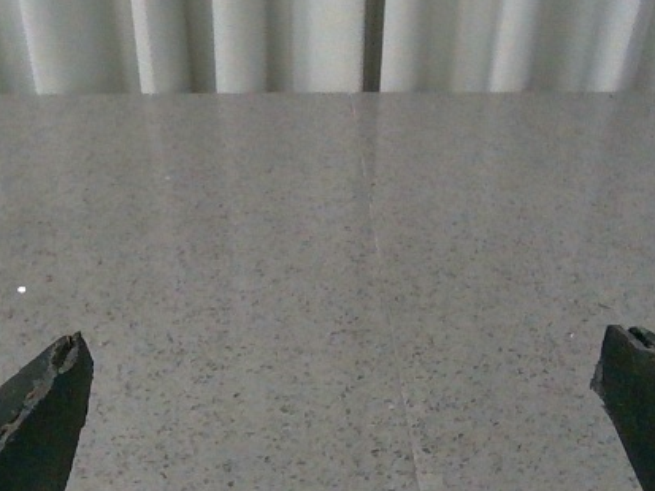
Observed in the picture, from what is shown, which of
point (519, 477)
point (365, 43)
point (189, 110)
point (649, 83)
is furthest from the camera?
point (649, 83)

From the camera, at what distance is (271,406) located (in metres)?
0.308

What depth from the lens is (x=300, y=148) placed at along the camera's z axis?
0.558 m

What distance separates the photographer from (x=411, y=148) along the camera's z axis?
1.856 feet

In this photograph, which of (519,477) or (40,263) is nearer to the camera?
(519,477)

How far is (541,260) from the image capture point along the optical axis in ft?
1.391

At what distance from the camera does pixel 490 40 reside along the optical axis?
688 mm

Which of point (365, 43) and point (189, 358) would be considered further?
point (365, 43)

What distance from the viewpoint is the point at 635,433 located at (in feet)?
0.320

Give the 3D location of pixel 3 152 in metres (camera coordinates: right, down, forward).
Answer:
(-0.285, -0.082, 0.530)

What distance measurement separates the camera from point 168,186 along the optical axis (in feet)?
1.606

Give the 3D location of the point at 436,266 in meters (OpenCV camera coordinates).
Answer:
(0.069, 0.013, 0.413)

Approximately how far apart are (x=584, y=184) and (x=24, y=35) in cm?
58.6

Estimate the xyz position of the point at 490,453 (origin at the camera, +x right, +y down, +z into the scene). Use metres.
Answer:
(0.072, 0.093, 0.294)

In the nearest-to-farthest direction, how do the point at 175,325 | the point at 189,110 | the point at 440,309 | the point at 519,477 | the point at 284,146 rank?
1. the point at 519,477
2. the point at 175,325
3. the point at 440,309
4. the point at 284,146
5. the point at 189,110

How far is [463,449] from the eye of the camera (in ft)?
0.965

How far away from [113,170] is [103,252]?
12.6 cm

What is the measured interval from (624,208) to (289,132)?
0.285 metres

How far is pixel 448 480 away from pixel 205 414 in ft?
0.372

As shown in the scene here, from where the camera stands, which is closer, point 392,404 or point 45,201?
point 392,404

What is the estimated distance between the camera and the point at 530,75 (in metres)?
0.708

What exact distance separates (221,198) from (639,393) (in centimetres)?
40.4
